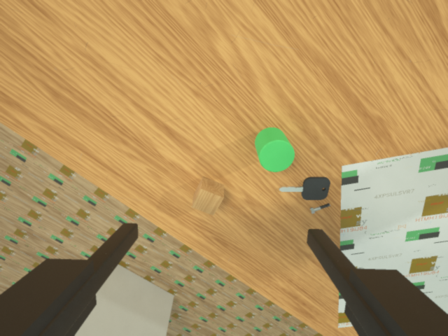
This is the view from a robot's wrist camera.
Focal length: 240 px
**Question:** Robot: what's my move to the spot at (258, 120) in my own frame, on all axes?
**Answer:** The move is 3.3 cm to the right, 7.1 cm up and 8.8 cm forward.

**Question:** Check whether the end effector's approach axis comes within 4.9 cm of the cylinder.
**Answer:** Nope

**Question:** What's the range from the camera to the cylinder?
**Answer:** That's 20.3 cm.

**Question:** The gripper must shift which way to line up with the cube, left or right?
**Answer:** The cube? left.

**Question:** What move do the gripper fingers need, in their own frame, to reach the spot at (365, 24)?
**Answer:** That's 11.2 cm to the right, 14.5 cm up and 6.6 cm forward.

